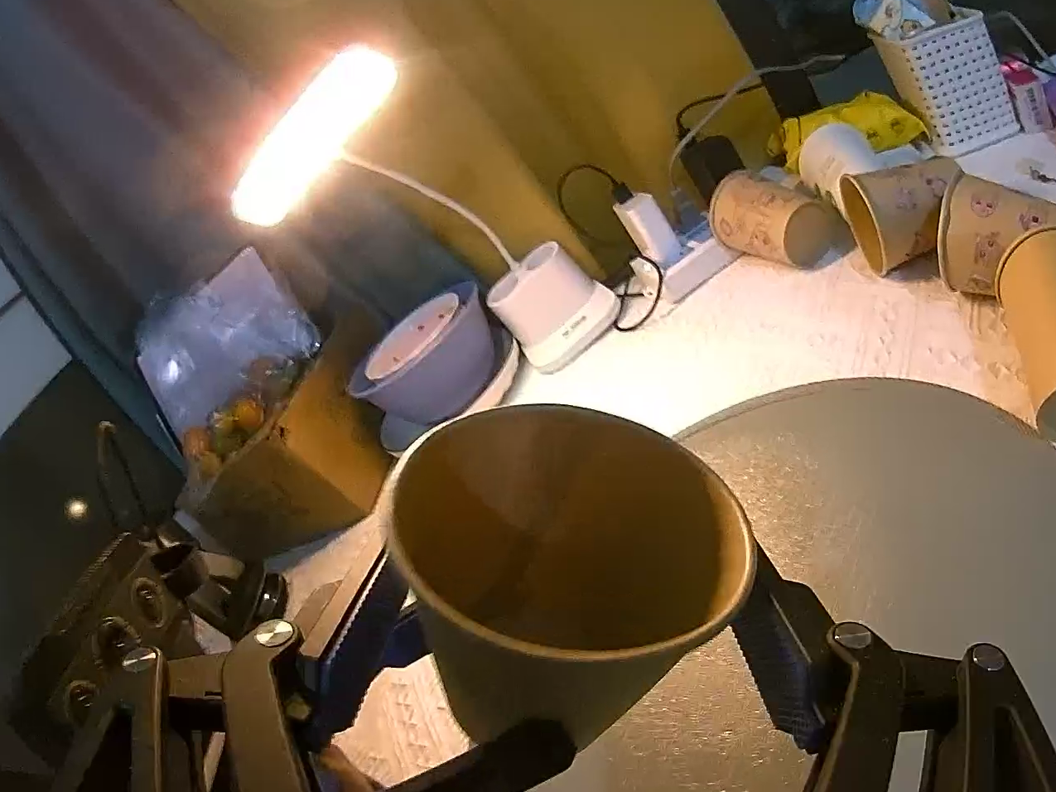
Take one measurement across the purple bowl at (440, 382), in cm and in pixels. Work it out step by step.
True size ≈ 13.2 cm
Edges: (382, 409), (488, 322)
Size in the image = √((488 - 382)² + (409 - 322)²) = 137 px
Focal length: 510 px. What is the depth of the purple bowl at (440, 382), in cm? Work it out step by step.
Distance from the camera = focal length · true size / size in the image = 510 · 13.2 / 137 = 49.1 cm
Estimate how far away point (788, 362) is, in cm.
29.9
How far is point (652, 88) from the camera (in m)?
0.385
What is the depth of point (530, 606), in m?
0.135
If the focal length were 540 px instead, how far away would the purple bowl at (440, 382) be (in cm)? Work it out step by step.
Distance from the camera = focal length · true size / size in the image = 540 · 13.2 / 137 = 52.0 cm
